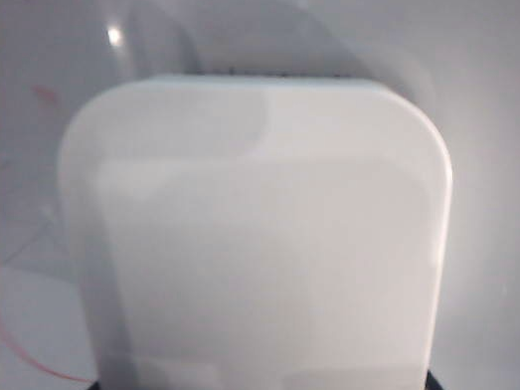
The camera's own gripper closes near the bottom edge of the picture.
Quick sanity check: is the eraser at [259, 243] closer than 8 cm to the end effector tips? Yes.
